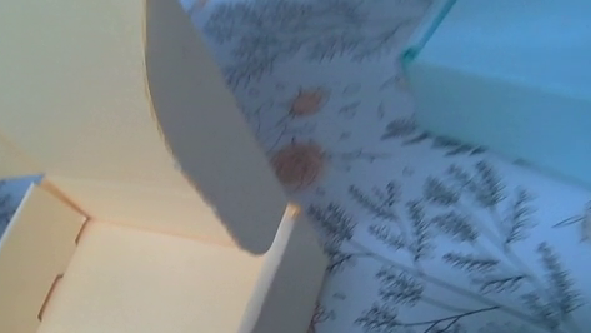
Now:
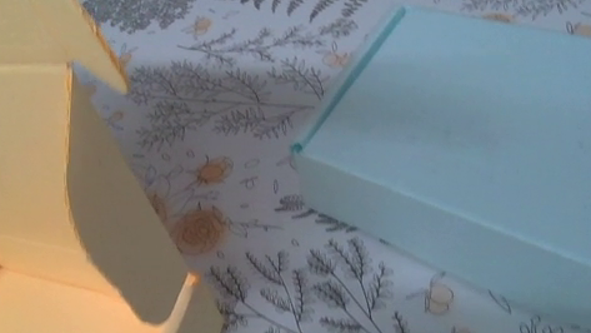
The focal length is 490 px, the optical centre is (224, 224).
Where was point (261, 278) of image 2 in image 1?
[369, 213]
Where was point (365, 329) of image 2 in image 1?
[501, 265]
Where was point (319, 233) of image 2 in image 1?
[436, 159]
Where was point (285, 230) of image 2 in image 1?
[395, 159]
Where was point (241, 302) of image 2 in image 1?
[347, 240]
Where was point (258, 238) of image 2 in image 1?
[362, 170]
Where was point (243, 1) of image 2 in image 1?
out of view
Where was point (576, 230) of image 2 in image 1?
out of view
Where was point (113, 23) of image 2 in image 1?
out of view
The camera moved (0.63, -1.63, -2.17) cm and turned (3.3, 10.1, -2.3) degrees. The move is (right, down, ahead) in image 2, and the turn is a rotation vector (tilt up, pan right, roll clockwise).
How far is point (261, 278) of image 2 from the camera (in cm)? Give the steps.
Same point in image 1: (369, 213)
Lens distortion: small
With the camera's turn undone = (369, 213) rotated by (-3.3, -10.1, 2.3) degrees = (279, 245)
Parallax in y = 245 − 278 = -33 px
Pixels from centre = 245 − 224 = 21 px
Depth = (focal length × move down − pixels from centre × move ahead) ÷ parallax = (490 × (-1.63) − 21 × (-2.17)) ÷ (-33) = (-798.7 − (-45.57)) ÷ (-33) = -753.13 ÷ (-33) = 22.8 cm
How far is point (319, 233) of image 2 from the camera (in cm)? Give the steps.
Same point in image 1: (436, 159)
Lens distortion: small
With the camera's turn undone = (436, 159) rotated by (-3.3, -10.1, 2.3) degrees = (341, 197)
Parallax in y = 197 − 233 = -36 px
Pixels from centre = 197 − 224 = -27 px
Depth = (focal length × move down − pixels from centre × move ahead) ÷ parallax = (490 × (-1.63) − (-27) × (-2.17)) ÷ (-36) = (-798.7 − 58.59) ÷ (-36) = -857.29 ÷ (-36) = 23.8 cm
